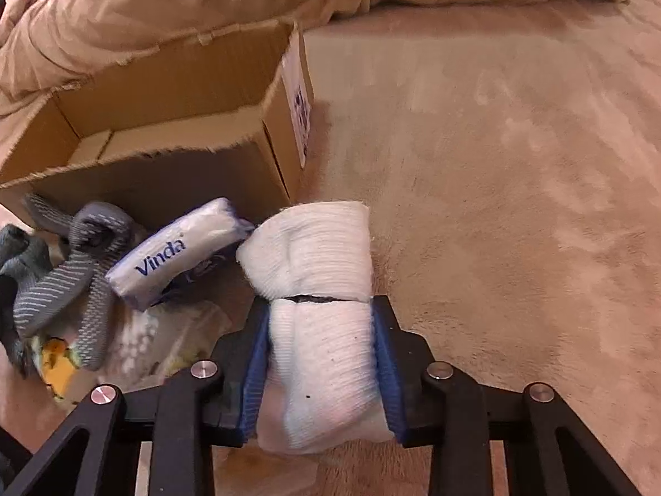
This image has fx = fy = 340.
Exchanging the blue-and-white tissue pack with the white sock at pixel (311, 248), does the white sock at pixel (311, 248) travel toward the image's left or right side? Left
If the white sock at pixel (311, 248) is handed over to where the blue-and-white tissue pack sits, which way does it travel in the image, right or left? Left
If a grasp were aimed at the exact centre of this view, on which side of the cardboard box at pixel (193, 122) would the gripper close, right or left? Right
